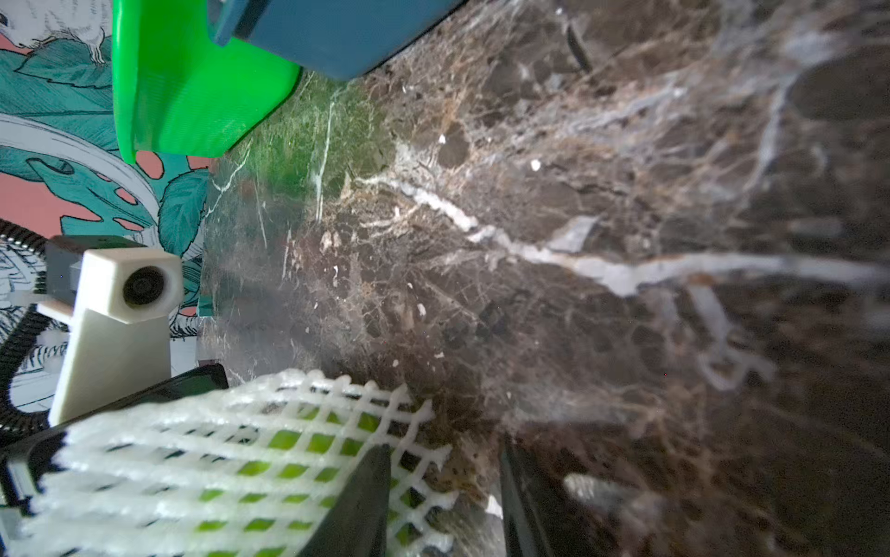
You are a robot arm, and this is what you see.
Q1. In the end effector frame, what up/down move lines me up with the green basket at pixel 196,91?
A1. 0.104 m up

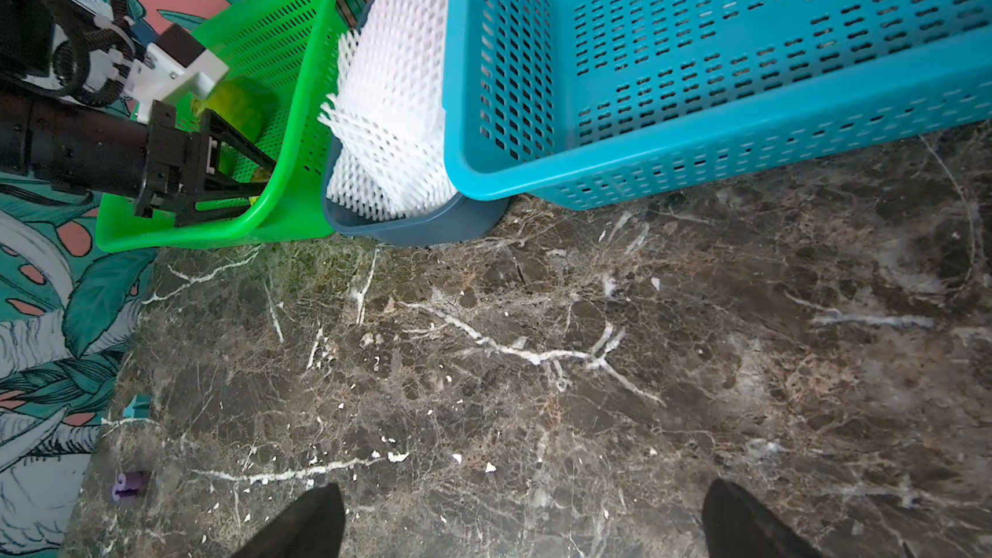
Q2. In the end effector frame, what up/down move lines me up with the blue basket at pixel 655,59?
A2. 0.098 m up

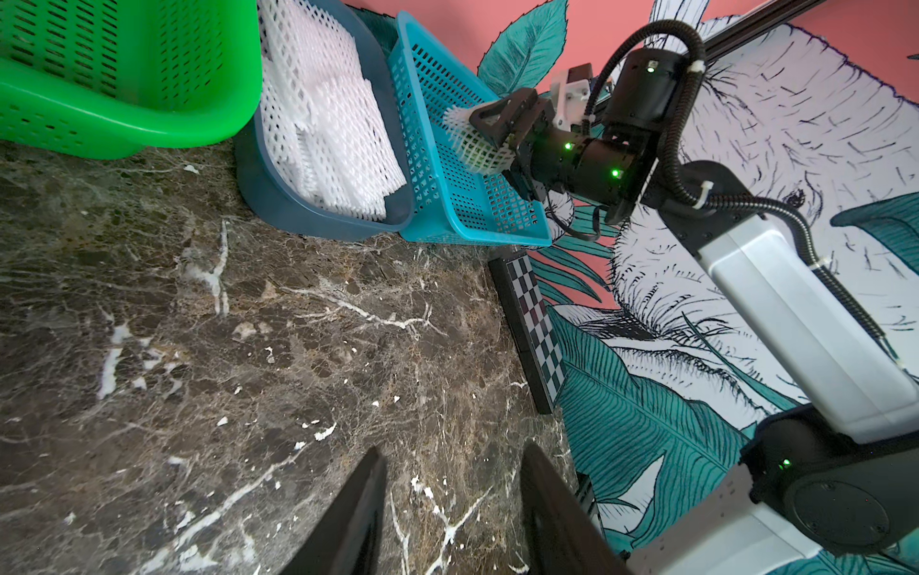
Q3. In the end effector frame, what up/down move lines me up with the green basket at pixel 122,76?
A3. 0.104 m up

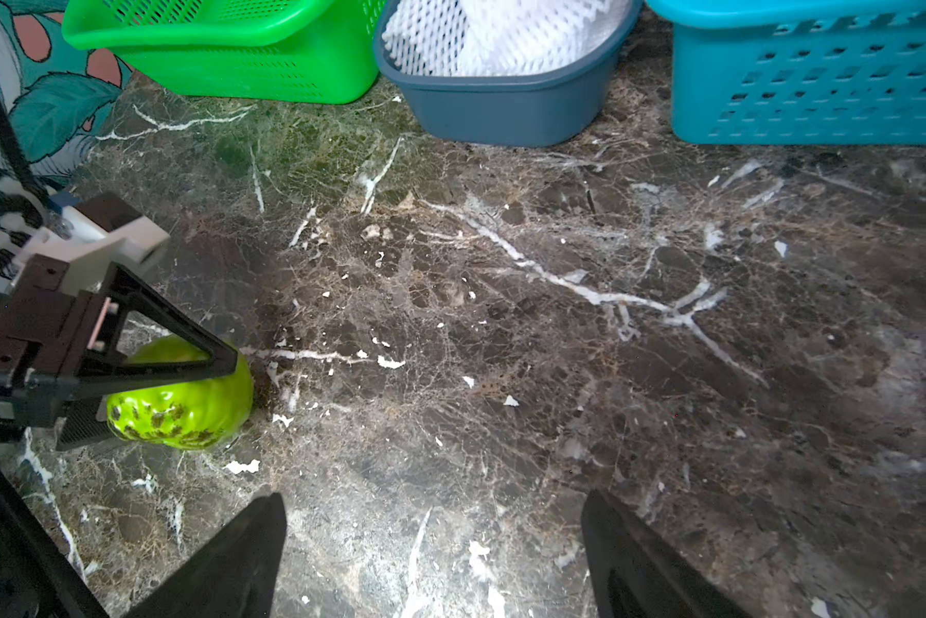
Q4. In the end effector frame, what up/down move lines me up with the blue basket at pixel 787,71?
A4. 0.110 m up

